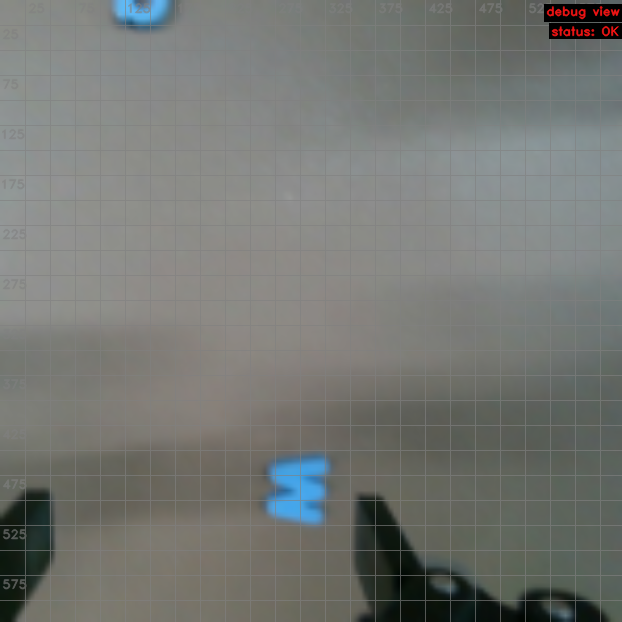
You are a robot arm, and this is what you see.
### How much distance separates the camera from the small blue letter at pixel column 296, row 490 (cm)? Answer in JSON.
{"result_cm": 28.1}

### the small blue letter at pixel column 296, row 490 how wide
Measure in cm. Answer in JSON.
{"result_cm": 2.8}

